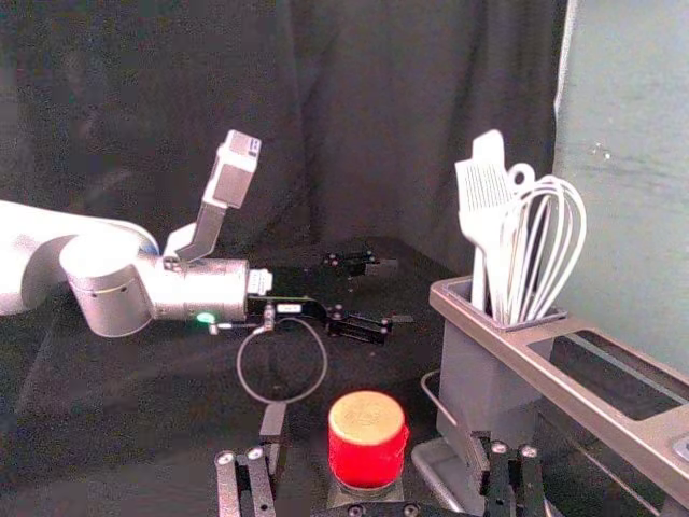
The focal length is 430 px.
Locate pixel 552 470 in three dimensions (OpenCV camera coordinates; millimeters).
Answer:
(168, 170, 338)

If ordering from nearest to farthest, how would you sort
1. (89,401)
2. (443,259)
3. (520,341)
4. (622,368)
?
(520,341) < (89,401) < (622,368) < (443,259)

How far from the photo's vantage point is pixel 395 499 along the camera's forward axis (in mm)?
169

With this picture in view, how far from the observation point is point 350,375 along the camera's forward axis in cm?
45.9

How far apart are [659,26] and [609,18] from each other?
0.085 m

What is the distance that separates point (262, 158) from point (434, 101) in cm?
34.3

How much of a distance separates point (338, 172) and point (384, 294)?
29.2 centimetres

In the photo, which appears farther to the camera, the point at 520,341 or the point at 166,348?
the point at 166,348

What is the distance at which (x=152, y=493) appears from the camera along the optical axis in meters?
0.331

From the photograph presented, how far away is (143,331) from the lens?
547 millimetres

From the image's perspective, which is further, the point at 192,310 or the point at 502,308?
the point at 192,310

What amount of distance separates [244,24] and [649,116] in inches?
25.95

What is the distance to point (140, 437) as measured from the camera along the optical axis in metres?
0.383

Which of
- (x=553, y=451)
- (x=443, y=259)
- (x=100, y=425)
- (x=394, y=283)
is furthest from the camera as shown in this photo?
(x=443, y=259)

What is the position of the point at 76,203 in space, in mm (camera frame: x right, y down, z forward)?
(-451, -96, 710)

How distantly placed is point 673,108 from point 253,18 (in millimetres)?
660

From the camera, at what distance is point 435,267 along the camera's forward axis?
740 mm

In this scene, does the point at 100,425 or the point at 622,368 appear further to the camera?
the point at 622,368

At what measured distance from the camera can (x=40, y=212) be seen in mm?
382

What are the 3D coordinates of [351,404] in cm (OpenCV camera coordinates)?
(0.3, 5.7, 16.7)

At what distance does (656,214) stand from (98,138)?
91.1cm

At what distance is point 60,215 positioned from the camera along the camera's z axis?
1.282 ft

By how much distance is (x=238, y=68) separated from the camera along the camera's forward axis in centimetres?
69.3
